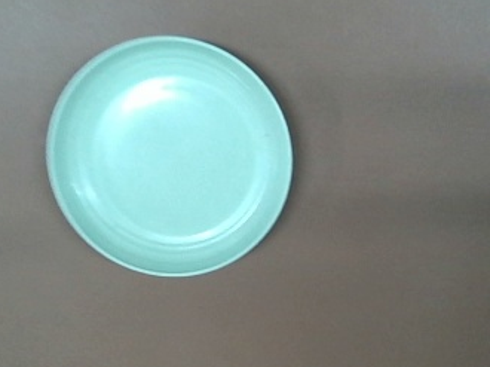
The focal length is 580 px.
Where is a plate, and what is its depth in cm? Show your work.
Pixel: (171, 146)
Edge pixels: (46, 156), (291, 156)
Span in the image = 291 - 46 = 245 px
True span ≈ 20.0 cm
Distance from the camera = focal length × true span / span in the image = 580 × 20.0 / 245 = 47.3 cm
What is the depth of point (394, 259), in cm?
52.1
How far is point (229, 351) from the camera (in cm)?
54.3
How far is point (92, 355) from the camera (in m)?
0.544
